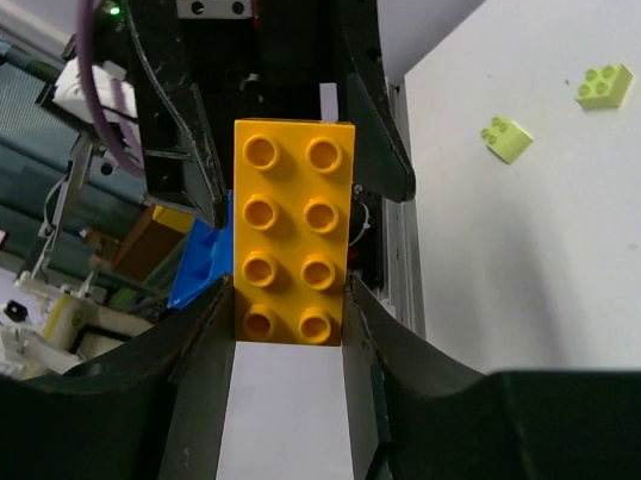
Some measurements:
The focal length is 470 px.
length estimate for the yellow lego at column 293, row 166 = 62 mm
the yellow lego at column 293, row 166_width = 31 mm
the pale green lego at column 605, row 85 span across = 36 mm
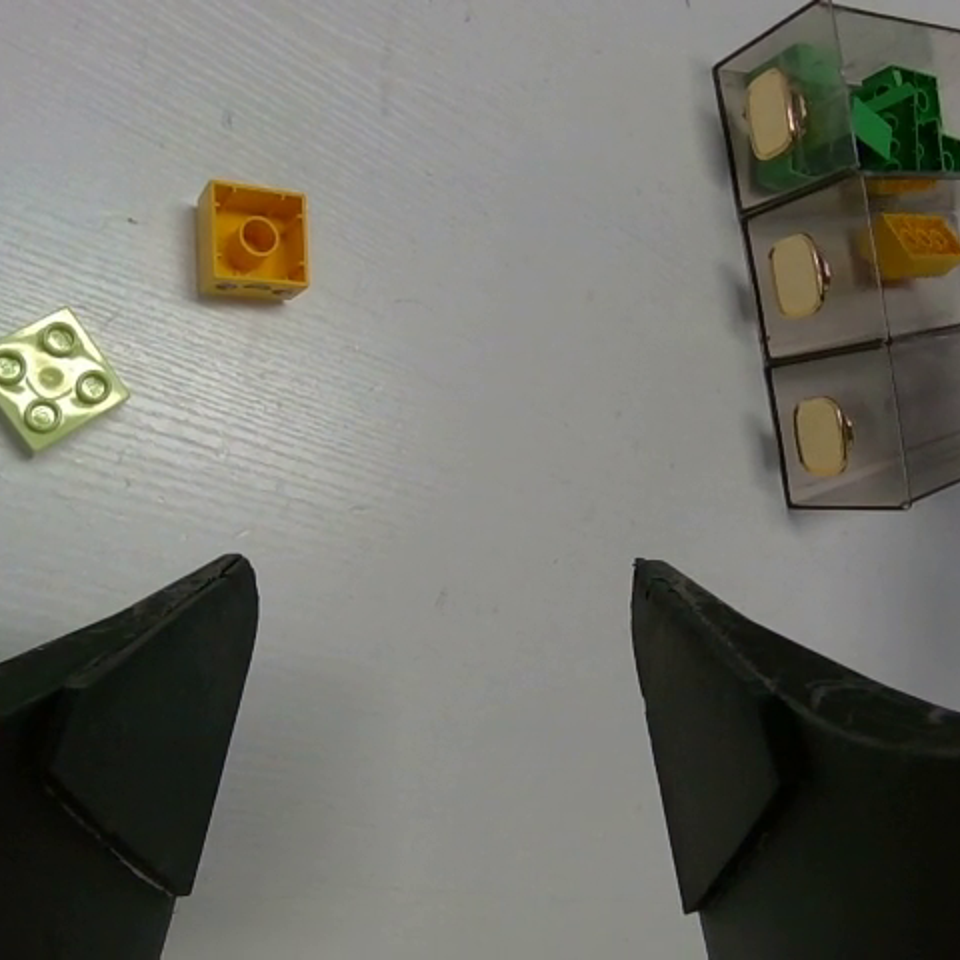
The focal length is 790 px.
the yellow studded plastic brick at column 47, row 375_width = 31 mm
